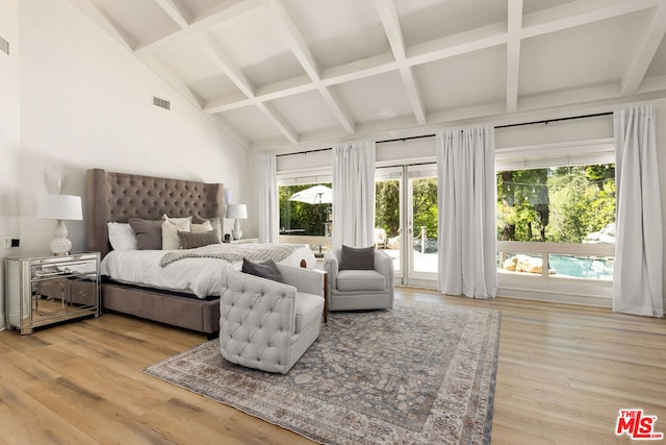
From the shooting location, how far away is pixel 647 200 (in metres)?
3.72

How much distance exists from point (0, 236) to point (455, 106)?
5.67 m

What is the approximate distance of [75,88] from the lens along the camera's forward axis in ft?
13.2

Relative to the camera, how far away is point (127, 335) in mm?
3162

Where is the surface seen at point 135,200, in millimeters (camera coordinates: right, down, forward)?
(-2789, -309, 4570)

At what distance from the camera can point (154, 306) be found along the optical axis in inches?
132

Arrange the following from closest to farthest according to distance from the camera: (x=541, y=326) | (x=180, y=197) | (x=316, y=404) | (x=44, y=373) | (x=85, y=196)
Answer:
(x=316, y=404)
(x=44, y=373)
(x=541, y=326)
(x=85, y=196)
(x=180, y=197)

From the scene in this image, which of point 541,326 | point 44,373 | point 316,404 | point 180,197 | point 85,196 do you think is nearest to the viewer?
point 316,404

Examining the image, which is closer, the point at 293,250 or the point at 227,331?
the point at 227,331

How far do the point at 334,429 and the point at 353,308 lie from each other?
209 cm

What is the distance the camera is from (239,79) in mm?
4633

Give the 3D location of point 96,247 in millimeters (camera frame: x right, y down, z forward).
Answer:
(-2976, 314, 4062)

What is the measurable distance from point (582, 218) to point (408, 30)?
337 centimetres

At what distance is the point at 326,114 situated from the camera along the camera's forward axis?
5348mm

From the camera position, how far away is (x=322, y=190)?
624cm

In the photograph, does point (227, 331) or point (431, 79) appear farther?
point (431, 79)

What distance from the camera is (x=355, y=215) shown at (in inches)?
215

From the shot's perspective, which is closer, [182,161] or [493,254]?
[493,254]

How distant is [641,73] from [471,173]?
1.97m

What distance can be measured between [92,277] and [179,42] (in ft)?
10.4

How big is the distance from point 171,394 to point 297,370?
2.75 feet

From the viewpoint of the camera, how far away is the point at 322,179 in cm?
622

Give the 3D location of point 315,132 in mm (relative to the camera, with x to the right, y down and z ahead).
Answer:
(-311, -1620, 5852)
